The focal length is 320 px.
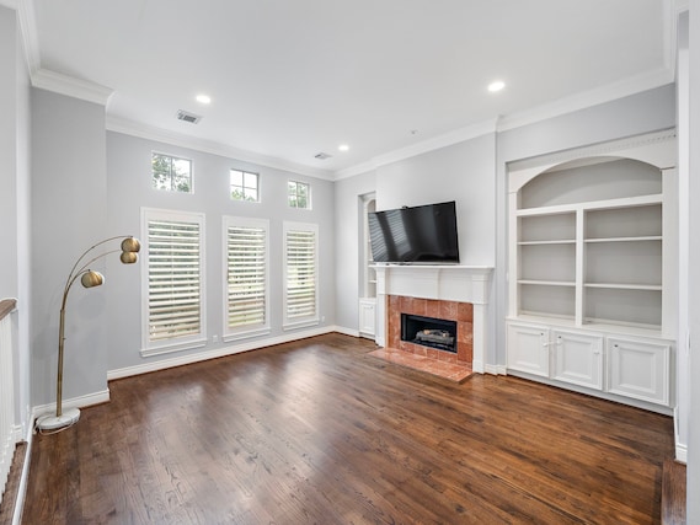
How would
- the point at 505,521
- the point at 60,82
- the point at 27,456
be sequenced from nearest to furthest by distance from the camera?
the point at 505,521 → the point at 27,456 → the point at 60,82

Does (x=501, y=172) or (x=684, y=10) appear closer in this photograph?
(x=684, y=10)

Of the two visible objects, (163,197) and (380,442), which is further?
(163,197)

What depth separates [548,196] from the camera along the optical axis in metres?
4.09

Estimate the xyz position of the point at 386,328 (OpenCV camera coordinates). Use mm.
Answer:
(590, 1090, 5291)

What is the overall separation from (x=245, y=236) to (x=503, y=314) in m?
3.86

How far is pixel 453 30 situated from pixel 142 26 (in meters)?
2.36

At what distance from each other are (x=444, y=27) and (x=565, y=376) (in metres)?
3.67

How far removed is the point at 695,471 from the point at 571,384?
3531 mm

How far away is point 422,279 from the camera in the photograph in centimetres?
483

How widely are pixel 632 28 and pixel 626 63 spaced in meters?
0.53

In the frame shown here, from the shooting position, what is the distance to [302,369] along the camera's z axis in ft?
14.0

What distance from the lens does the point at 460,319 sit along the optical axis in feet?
14.6

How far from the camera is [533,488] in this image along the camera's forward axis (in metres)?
2.10

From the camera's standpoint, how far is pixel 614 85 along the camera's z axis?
3296mm

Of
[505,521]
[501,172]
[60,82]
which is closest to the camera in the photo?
[505,521]

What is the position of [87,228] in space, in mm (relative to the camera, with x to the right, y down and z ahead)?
(-2650, -348, 3102)

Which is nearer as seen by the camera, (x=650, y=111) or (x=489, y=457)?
(x=489, y=457)

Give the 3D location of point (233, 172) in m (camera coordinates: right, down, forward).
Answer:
(-1.87, -1.42, 4.99)

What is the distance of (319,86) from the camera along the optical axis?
3.23 metres

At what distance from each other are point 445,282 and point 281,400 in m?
2.68

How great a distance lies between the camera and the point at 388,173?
5292 millimetres

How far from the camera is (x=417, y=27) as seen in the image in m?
2.45
